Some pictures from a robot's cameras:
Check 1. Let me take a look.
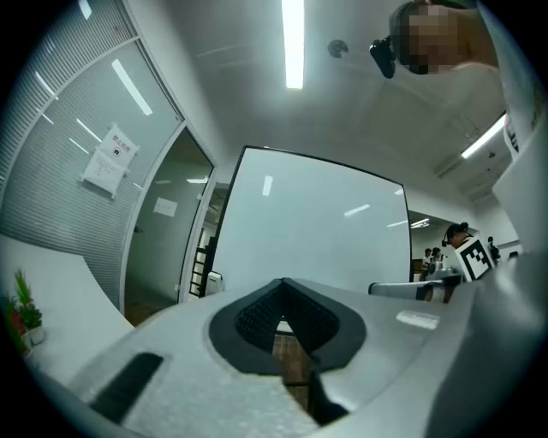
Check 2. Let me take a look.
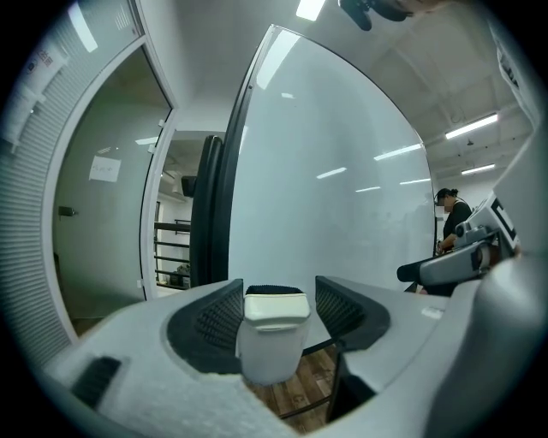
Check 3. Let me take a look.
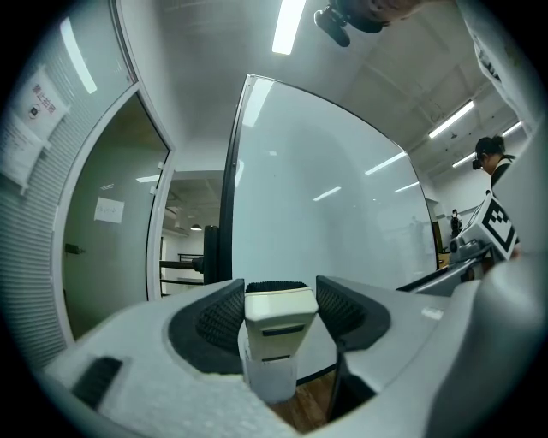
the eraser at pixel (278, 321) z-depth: 0.069 metres
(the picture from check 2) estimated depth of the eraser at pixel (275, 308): 0.087 metres
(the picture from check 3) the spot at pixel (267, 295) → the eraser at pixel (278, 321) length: 0.019 metres
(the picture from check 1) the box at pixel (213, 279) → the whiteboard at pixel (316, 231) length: 0.503 metres
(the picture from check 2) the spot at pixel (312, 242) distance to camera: 0.171 metres
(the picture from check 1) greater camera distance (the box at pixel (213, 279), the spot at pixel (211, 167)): the spot at pixel (211, 167)
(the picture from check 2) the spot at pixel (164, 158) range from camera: 1.119 metres
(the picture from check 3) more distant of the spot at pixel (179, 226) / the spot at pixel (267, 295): the spot at pixel (179, 226)
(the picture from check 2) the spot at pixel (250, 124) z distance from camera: 0.146 metres
